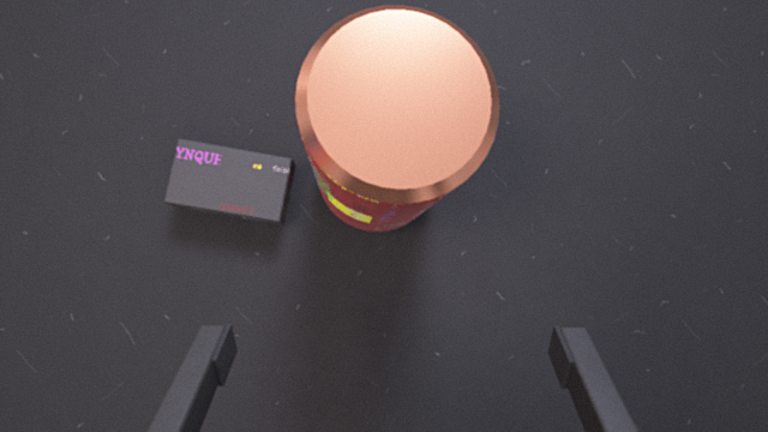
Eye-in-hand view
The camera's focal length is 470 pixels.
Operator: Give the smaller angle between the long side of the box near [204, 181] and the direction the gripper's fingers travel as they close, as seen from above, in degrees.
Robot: Approx. 9 deg.
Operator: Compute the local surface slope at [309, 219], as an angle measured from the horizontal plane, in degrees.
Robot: Approx. 0 deg.
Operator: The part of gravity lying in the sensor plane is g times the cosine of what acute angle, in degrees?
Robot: Approx. 82 deg.
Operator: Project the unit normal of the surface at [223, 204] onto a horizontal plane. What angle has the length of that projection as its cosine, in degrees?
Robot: Approx. 89 deg.
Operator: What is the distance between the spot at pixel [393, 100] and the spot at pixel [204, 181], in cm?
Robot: Approx. 14cm.
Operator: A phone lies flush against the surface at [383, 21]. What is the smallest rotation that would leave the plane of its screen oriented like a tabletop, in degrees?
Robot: Approx. 0 deg.
